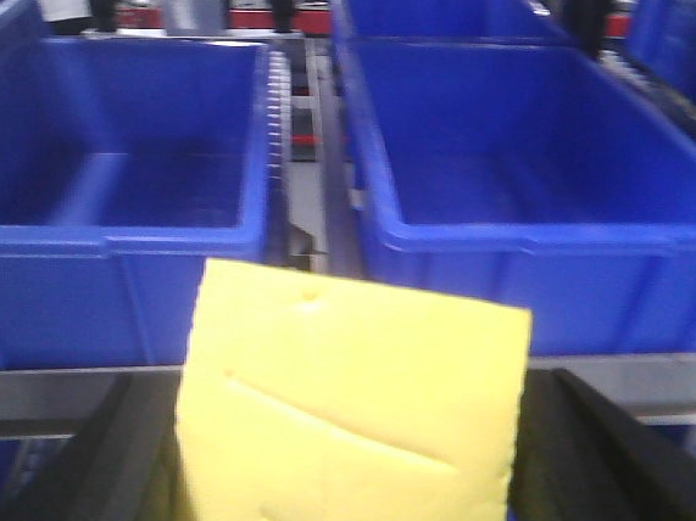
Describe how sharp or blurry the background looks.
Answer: The background looks soft and somewhat blurry.
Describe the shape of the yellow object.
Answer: It is roughly rectangular and block-like, with a slight tilt.
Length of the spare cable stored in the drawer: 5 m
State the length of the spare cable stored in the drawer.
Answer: The spare cable is 5 m long.
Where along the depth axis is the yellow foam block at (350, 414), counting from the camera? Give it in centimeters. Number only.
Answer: 9.0
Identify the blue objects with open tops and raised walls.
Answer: They are blue plastic bins.
